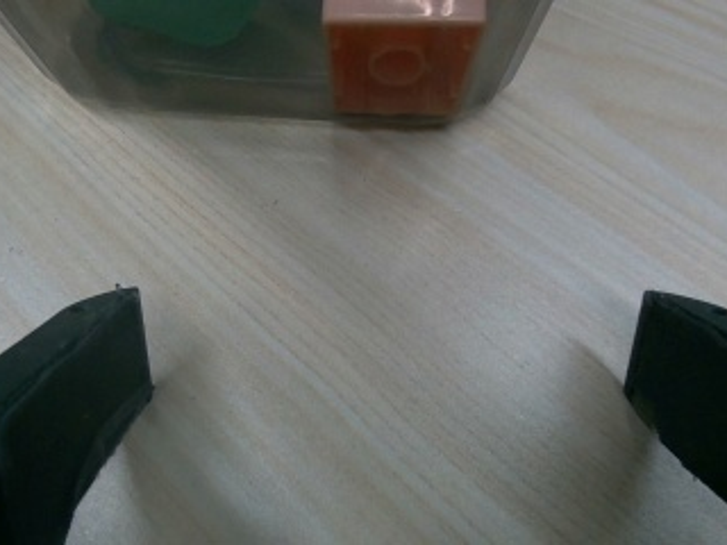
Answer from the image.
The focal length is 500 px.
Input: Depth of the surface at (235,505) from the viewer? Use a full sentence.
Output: The camera sees the surface at (235,505) at a depth of 3.5 inches.
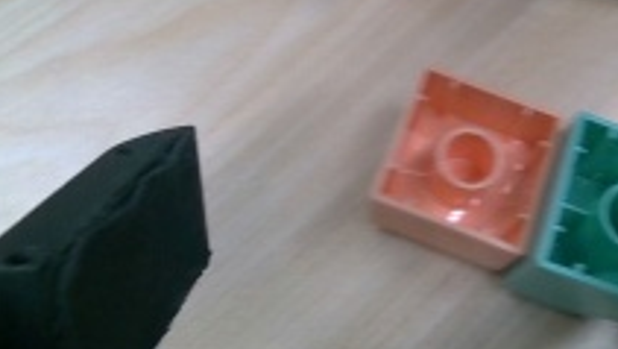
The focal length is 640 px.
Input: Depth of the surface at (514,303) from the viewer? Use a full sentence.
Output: The camera sees the surface at (514,303) at a depth of 5.5 inches.
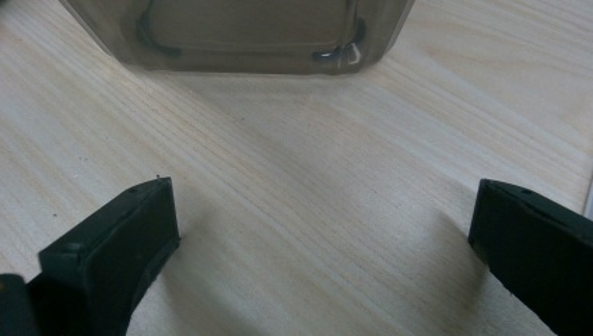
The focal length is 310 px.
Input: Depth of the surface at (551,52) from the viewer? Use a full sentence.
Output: The camera sees the surface at (551,52) at a depth of 5.3 inches.
